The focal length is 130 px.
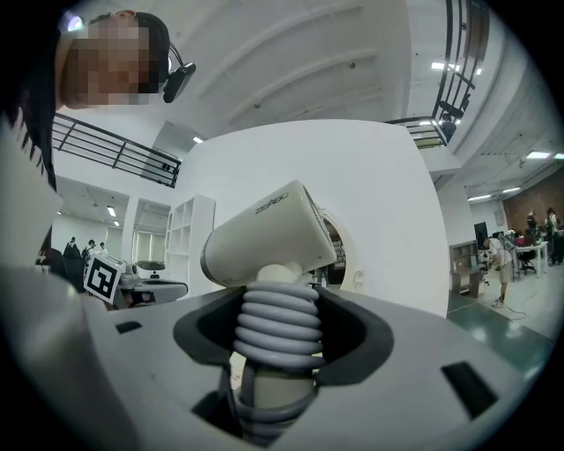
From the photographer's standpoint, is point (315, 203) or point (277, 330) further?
point (315, 203)

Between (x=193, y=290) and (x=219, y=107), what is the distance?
5.454 meters

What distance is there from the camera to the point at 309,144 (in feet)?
2.998

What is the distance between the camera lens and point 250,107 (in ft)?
11.928

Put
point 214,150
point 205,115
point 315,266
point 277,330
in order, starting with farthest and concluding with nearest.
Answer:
point 205,115, point 214,150, point 315,266, point 277,330

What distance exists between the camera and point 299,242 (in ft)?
0.305

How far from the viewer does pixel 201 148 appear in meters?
2.239

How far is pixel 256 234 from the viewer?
0.320 ft

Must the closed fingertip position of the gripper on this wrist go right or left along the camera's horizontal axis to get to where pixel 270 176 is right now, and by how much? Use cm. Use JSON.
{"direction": "left", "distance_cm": 6.9}

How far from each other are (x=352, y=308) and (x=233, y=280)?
0.096 metres

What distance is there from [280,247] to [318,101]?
5439 mm

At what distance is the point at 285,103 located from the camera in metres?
3.592

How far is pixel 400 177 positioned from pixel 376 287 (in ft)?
2.014

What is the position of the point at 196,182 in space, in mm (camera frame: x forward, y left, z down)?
(1927, 1392, -666)

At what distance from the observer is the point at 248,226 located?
10.0cm

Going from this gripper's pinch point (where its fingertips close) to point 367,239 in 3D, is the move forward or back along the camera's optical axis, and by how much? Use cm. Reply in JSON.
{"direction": "forward", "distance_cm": 51.4}

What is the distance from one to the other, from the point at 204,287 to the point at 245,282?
145.4 centimetres

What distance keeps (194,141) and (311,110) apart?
4390 millimetres

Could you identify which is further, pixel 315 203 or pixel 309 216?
pixel 315 203

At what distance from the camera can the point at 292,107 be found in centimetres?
371.2

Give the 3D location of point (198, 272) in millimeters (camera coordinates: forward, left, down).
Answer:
(1171, 825, 502)

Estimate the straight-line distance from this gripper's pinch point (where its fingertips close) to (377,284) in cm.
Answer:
71.9

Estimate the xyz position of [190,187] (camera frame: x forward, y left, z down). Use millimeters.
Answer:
(2040, 1580, -634)

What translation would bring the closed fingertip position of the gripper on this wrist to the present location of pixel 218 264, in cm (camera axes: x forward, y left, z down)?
(0.1, 4.7, -1.6)

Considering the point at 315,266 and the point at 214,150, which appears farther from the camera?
the point at 214,150

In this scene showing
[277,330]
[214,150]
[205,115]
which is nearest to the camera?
[277,330]

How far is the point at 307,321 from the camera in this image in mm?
73
